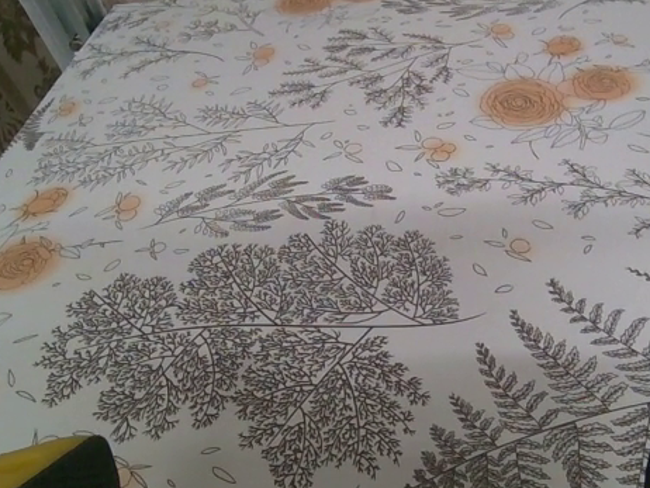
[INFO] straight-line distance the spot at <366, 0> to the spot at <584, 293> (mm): 256
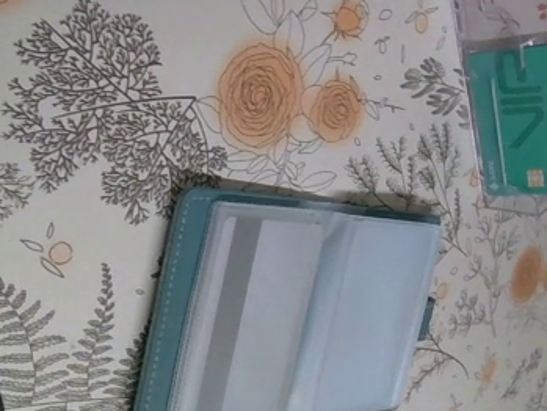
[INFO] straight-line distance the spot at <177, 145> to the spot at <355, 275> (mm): 104
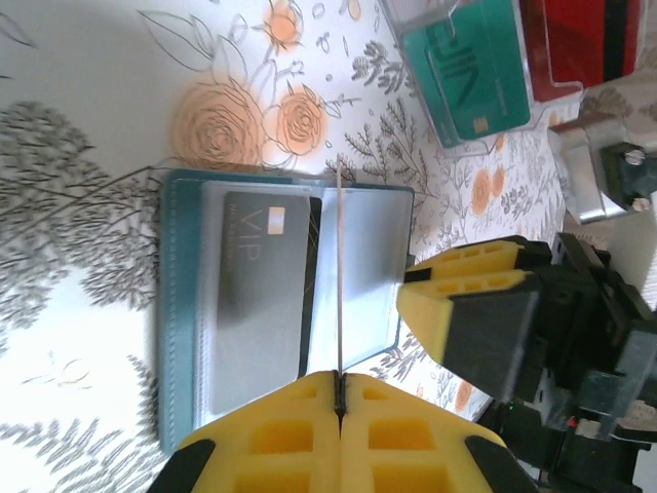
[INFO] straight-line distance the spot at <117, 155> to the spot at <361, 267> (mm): 123
